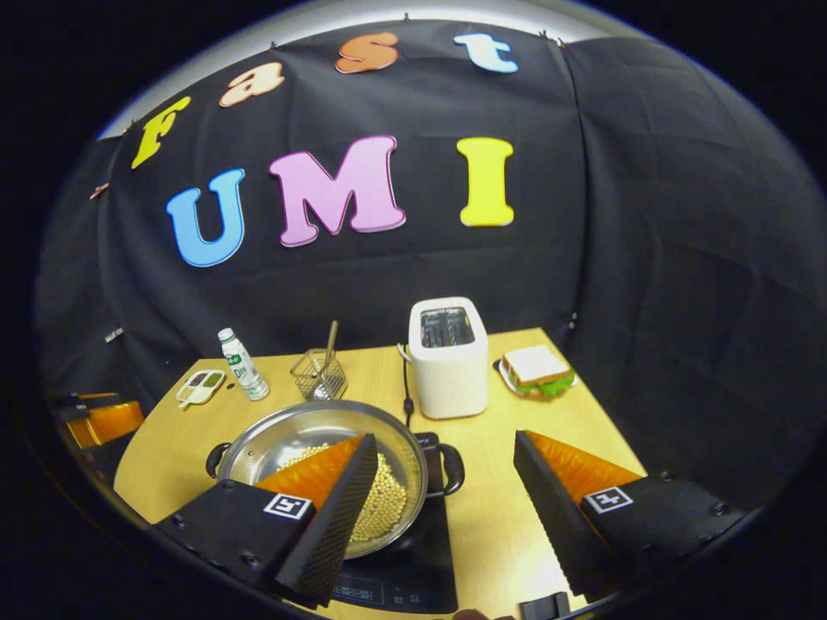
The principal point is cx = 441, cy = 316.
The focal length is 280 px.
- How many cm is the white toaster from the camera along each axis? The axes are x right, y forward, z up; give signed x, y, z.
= (1.0, 40.4, -6.8)
